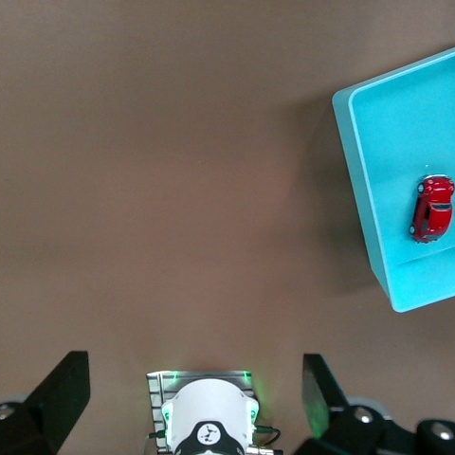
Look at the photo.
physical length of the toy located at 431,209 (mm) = 104
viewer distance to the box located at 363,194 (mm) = 486
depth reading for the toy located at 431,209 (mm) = 538
